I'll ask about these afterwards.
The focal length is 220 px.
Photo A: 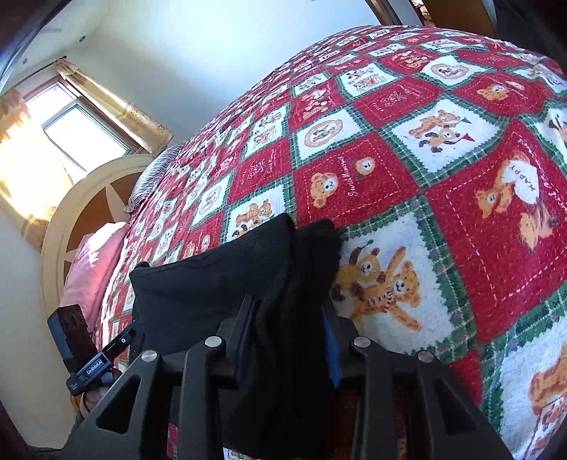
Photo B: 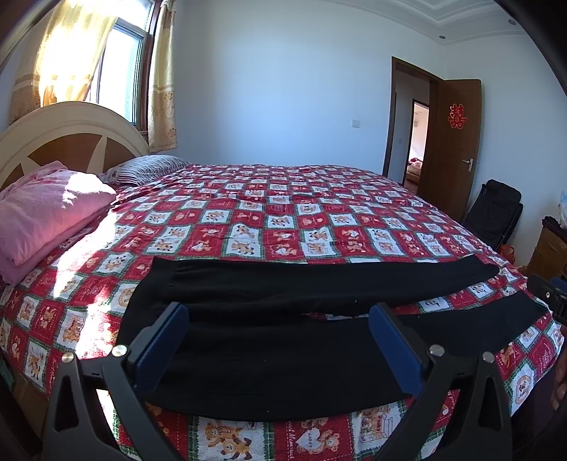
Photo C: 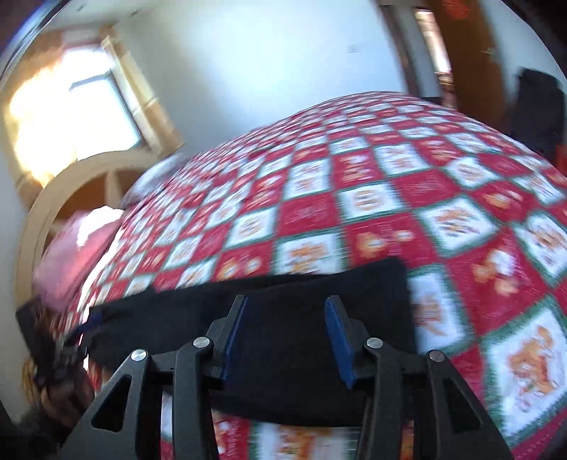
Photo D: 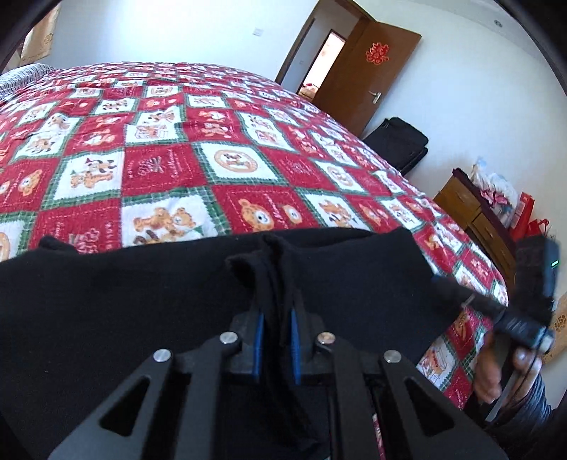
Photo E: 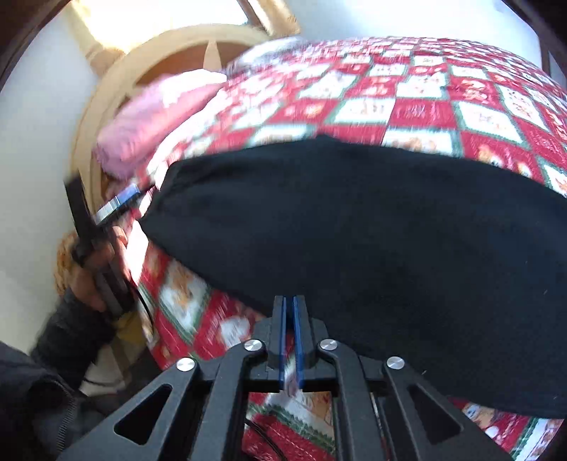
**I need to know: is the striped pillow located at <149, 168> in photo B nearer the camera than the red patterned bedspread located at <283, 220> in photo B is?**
no

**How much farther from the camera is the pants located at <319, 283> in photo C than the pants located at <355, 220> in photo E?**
6.3 centimeters

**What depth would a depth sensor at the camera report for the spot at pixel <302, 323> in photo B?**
~29.2 centimeters

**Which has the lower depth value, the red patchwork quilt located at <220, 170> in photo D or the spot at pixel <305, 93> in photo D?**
the red patchwork quilt located at <220, 170> in photo D

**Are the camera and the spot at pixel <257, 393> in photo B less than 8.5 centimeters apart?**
no

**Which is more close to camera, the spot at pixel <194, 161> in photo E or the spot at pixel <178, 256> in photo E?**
the spot at pixel <178, 256> in photo E

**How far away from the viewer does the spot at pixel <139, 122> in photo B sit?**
~138.6 centimeters

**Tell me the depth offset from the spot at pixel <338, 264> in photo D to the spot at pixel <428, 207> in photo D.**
~28.1 centimeters

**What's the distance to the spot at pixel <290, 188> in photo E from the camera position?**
~17.5 centimeters

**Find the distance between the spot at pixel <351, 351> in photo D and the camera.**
~6.7 centimeters

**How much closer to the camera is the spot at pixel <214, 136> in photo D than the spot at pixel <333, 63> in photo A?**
11.0 centimeters

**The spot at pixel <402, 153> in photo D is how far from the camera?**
~173.0 centimeters

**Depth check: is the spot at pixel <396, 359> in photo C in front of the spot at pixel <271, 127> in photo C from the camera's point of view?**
yes

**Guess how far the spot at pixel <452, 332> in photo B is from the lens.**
~25.4 centimeters

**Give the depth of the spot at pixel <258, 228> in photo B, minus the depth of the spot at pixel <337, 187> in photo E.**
42.8 centimeters

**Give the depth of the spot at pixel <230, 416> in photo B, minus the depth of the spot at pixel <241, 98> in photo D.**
-27.8 centimeters

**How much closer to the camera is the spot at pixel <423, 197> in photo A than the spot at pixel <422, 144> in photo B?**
338.9 centimeters

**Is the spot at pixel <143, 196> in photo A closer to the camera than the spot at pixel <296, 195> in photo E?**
no

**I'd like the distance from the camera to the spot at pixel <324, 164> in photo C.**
~44.5 centimeters

